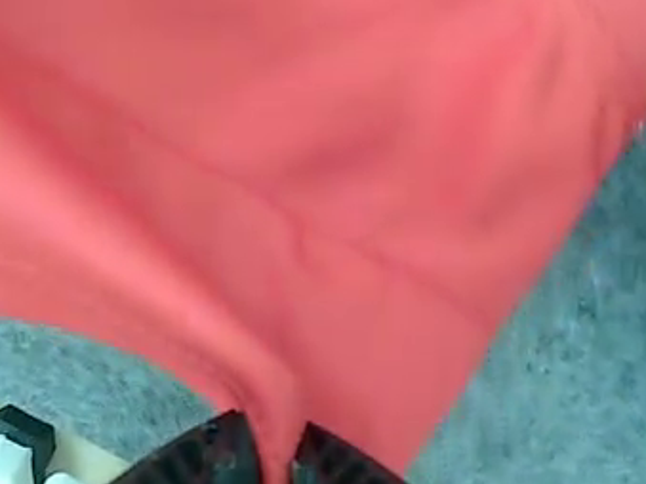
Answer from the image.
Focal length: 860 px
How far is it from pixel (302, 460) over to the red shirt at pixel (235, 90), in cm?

8.3 cm

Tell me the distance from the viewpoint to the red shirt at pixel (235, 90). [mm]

177 mm

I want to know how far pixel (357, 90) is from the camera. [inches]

7.0 in

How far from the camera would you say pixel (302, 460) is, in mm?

126 mm

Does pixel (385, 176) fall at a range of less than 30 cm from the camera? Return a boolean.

true

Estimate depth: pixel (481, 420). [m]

0.223 m

